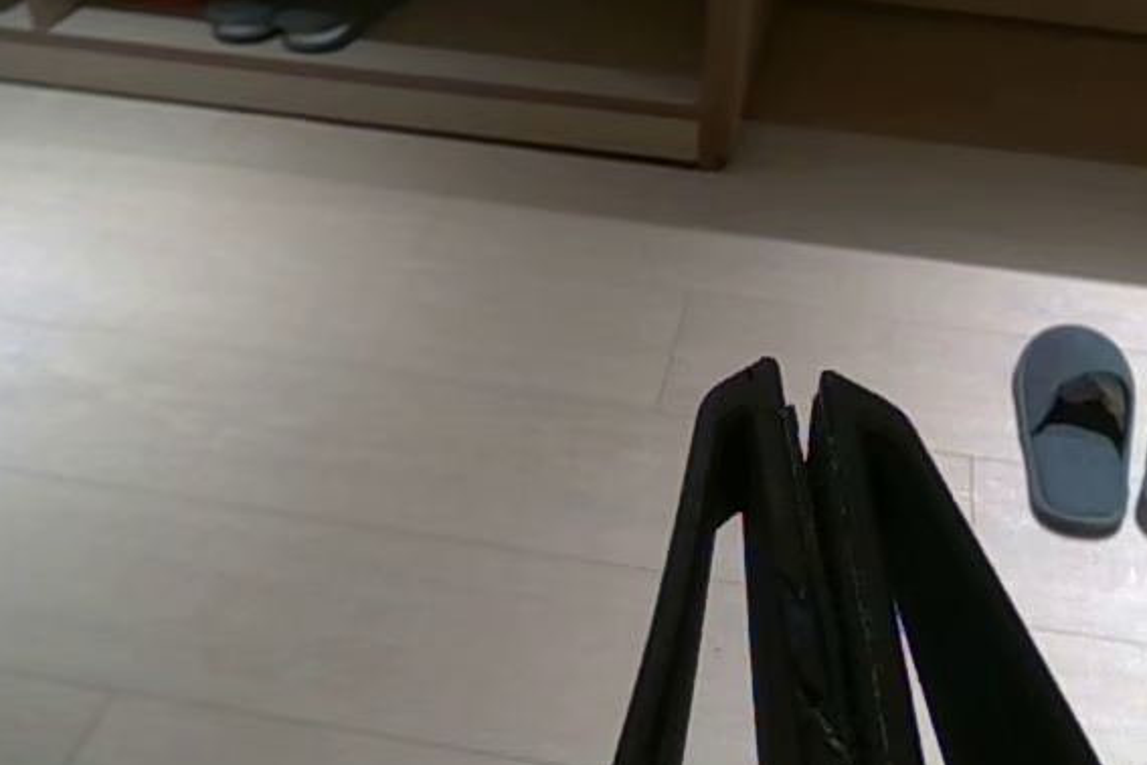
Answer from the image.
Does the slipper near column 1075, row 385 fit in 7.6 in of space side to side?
yes

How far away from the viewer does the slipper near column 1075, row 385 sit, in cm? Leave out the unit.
116.9

